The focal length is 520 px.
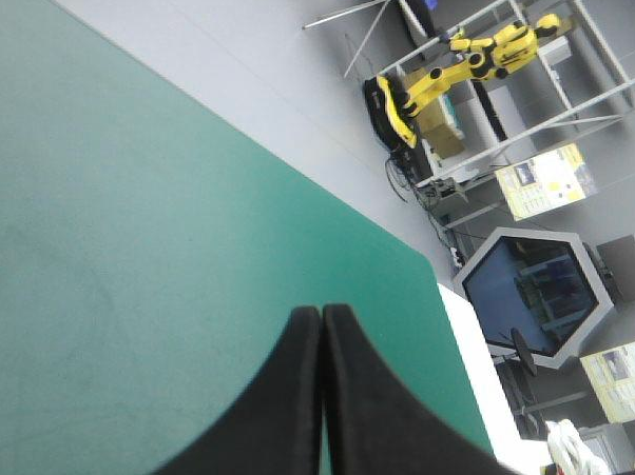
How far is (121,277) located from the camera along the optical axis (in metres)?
0.403

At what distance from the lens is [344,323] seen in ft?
0.348

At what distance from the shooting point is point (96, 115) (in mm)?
454

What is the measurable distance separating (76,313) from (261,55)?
2869mm

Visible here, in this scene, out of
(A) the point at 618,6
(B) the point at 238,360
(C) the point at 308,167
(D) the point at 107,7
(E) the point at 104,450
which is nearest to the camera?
(E) the point at 104,450

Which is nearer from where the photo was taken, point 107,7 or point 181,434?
point 181,434

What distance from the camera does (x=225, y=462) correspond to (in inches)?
2.53

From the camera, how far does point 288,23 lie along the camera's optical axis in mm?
3632

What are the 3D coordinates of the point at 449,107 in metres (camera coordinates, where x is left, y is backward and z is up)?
(-1.111, -4.340, 1.092)

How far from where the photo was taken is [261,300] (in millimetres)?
541

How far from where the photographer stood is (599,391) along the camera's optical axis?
11.285ft

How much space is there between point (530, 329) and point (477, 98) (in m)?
1.901

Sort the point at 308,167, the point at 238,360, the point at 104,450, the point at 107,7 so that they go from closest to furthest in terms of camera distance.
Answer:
the point at 104,450, the point at 238,360, the point at 107,7, the point at 308,167

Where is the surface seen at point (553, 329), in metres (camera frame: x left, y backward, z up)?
(-1.622, -3.673, -0.629)

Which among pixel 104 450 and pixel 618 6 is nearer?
pixel 104 450

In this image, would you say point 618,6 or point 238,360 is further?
point 618,6

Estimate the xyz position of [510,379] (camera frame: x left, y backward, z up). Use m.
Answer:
(-1.326, -3.696, -0.979)

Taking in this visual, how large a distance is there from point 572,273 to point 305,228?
3.482 meters

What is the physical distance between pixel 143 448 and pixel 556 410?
150.70 inches

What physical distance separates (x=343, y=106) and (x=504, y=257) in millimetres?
1666

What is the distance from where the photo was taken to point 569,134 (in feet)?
13.346

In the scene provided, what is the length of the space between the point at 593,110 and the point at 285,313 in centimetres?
410.9

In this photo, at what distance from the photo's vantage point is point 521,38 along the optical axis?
371.0 centimetres
